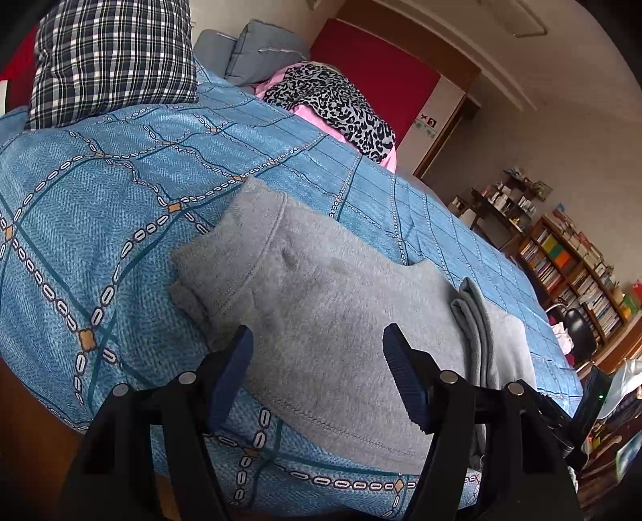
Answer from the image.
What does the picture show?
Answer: A gripper's dark jaws reach toward a grey garment, partly folded, on a bed in a room with bookshelves.
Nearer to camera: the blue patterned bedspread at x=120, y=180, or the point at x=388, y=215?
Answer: the blue patterned bedspread at x=120, y=180
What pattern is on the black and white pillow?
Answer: A plaid check
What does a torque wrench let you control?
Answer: How tightly a bolt is turned
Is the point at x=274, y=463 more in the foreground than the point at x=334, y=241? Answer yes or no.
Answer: yes
